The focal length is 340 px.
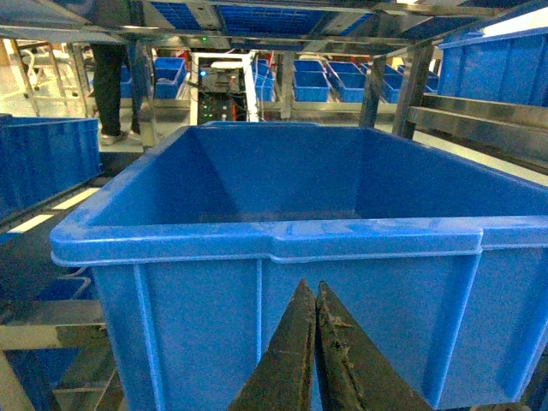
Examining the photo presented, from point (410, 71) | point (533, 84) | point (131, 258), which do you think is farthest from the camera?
point (410, 71)

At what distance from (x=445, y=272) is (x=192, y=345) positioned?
167mm

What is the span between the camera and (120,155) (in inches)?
40.91

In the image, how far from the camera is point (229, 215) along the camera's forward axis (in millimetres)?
661

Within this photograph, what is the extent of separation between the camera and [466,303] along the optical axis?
0.743 ft

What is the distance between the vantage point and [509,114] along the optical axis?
68.7 cm

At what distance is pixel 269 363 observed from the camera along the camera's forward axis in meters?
0.07

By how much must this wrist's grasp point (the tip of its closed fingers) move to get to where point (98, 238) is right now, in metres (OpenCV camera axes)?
(-0.102, -0.010, 0.078)

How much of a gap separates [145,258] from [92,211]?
0.215 ft

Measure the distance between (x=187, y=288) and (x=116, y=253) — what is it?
45 mm

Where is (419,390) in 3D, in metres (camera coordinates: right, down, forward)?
(0.109, 0.136, 0.264)

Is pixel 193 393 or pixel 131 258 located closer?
pixel 131 258

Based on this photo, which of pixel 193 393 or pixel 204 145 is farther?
pixel 204 145

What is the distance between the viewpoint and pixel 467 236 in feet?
0.65

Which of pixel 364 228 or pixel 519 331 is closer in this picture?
pixel 364 228

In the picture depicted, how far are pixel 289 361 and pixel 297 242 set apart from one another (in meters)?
0.12

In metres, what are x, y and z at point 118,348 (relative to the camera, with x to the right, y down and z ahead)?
(-0.101, 0.086, 0.218)

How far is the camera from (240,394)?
0.202 ft

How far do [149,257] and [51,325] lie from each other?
0.882ft

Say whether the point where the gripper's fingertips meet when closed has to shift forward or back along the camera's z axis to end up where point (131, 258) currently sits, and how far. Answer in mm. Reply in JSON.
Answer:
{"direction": "forward", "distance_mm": 80}

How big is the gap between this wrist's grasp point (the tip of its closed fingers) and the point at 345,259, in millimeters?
93

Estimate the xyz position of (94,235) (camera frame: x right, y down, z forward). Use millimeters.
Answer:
(-97, 12, 182)

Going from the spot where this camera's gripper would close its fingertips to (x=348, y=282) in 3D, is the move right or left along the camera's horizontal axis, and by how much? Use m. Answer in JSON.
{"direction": "right", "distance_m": 0.033}

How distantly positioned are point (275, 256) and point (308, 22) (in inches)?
24.04

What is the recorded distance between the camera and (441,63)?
0.99 m

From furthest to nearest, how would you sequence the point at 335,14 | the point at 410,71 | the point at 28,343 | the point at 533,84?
the point at 410,71
the point at 533,84
the point at 335,14
the point at 28,343

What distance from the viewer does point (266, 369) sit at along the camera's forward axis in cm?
6.6
